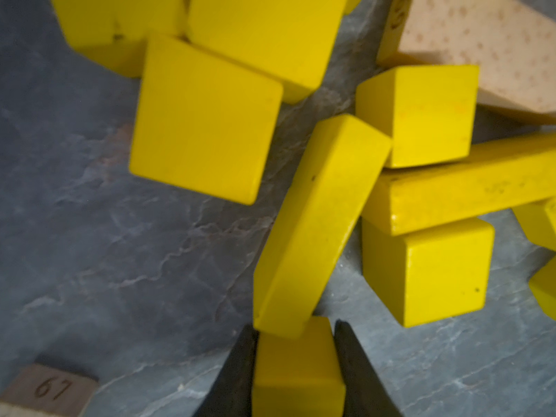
Q1. Can you tell if the tilted yellow bar at (318, 224) is closer to the camera than the spot at pixel (277, 185)? (yes/no)
A1. yes

Q2. 4 inches: is the small yellow block at (296, 375) farther than that from the camera? (yes/no)
A2. no

Q3. Would the spot at pixel (262, 203) be more than 5.3 inches from the camera in this shot? (yes/no)
A3. no

Q4. what is distance of the spot at pixel (76, 176) to the camera
[inches] Round it. Digits only.
A4. 3

